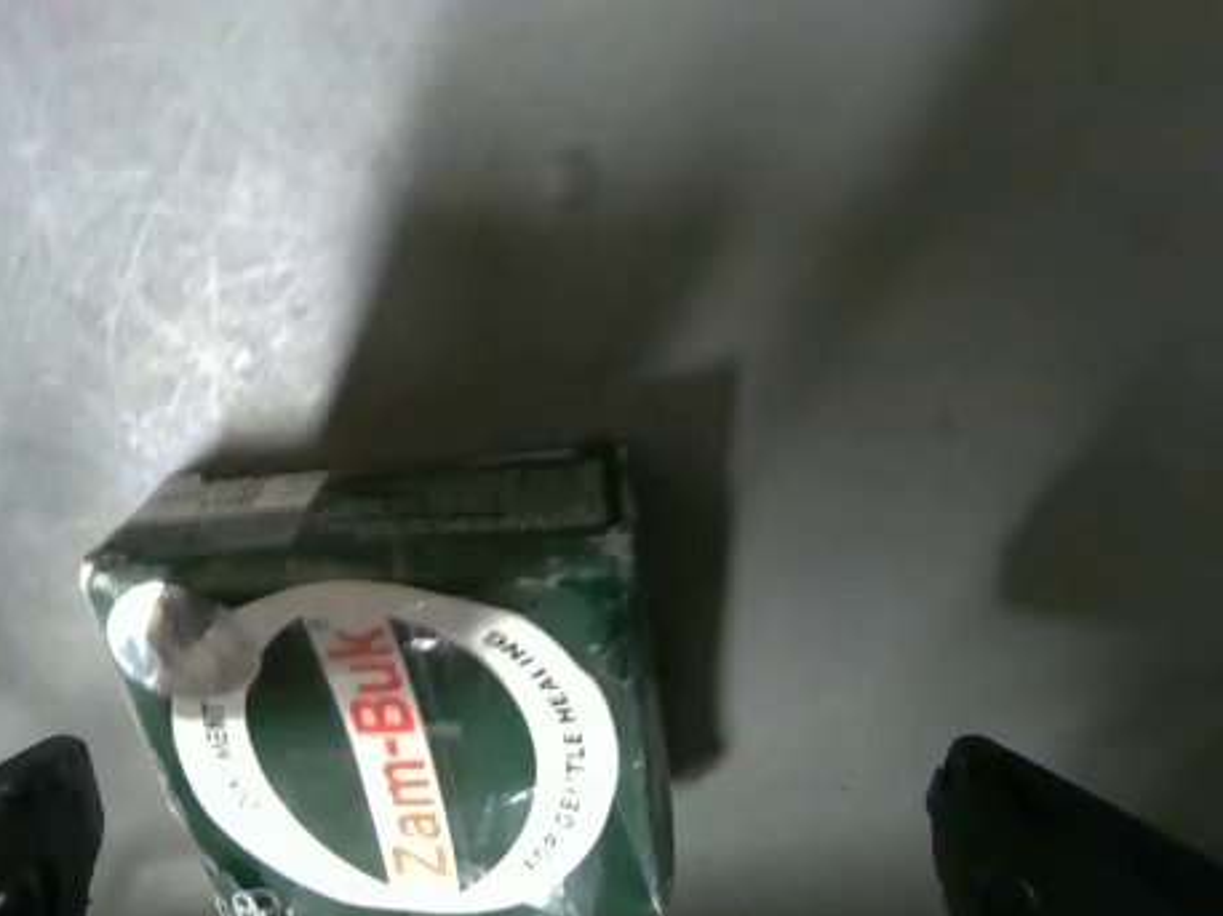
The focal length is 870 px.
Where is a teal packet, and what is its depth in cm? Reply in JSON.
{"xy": [420, 786], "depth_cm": 10.4}
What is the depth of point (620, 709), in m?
0.097
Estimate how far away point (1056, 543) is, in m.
0.109
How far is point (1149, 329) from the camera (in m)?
0.097
